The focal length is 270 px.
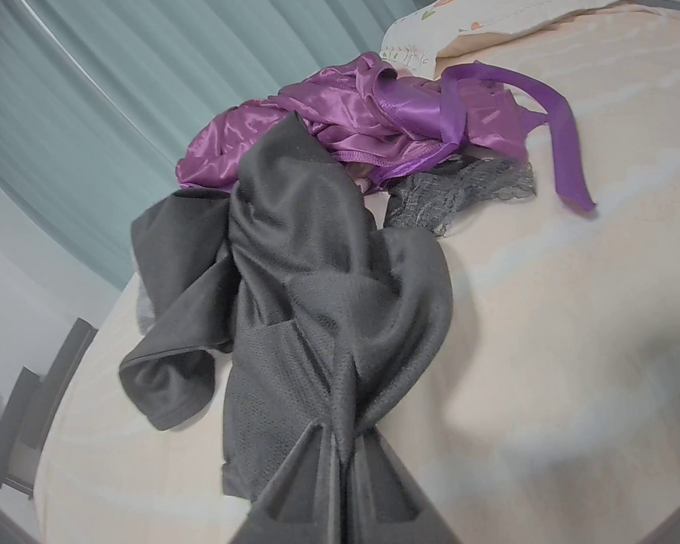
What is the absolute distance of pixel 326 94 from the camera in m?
0.208

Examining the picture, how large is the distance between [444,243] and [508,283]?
0.142 feet

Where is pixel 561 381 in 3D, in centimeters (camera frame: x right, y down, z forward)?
(7.3, 3.5, 6.8)

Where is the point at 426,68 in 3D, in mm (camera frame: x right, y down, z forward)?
(133, -315, 343)

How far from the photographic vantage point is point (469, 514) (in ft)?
0.193

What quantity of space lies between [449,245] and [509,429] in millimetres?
91

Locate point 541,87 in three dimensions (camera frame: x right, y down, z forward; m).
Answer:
(0.155, -0.142, 0.150)

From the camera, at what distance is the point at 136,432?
0.651ft

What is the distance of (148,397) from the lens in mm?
156

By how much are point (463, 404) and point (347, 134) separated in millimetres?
203

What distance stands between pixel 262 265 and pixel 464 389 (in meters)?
0.133

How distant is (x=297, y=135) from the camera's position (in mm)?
187

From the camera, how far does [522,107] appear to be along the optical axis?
158mm

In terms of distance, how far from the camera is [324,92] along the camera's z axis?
8.30 inches

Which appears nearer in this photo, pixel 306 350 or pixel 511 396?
pixel 511 396

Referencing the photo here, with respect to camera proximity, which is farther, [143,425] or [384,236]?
[143,425]

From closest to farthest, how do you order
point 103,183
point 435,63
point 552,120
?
point 552,120
point 435,63
point 103,183

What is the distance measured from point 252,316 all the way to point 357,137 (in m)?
0.155

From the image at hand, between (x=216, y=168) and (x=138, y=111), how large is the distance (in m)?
1.508

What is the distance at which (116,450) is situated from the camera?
0.662 feet

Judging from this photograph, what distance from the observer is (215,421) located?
148 mm

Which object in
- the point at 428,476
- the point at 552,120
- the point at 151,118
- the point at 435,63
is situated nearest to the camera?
the point at 428,476

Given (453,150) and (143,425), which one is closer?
(453,150)
